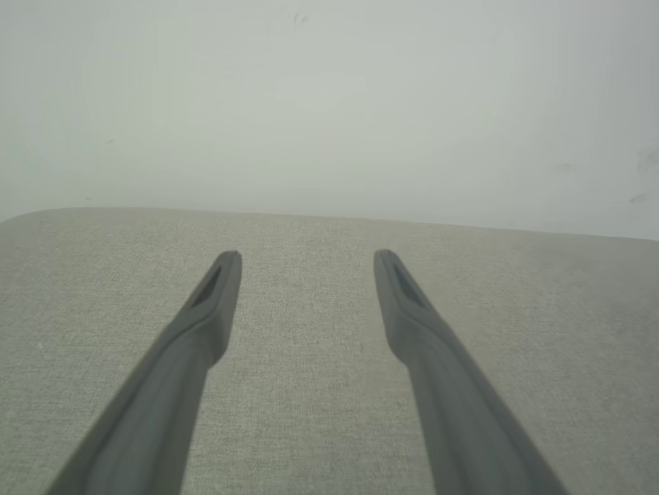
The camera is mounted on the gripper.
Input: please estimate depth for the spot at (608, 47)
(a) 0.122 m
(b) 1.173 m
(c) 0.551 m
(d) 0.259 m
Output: c
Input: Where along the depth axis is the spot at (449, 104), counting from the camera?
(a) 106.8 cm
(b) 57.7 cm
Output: b
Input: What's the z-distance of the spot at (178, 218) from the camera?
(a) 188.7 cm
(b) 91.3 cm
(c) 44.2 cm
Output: c
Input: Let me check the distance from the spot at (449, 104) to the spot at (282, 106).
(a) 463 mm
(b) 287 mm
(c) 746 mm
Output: b
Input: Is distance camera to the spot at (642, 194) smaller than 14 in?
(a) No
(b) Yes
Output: a
